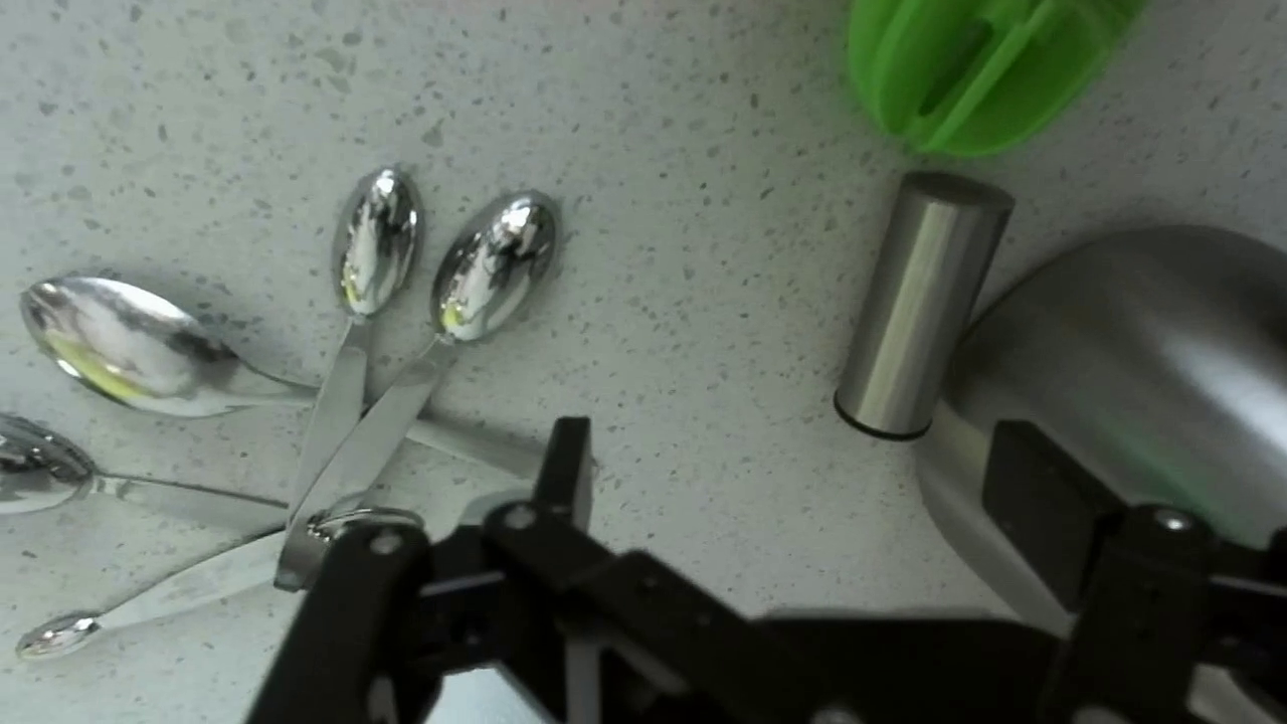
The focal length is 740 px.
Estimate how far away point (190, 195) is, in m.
0.175
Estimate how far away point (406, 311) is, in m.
0.205
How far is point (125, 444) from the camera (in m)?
0.206
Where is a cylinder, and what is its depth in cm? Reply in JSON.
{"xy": [949, 217], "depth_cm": 20.6}
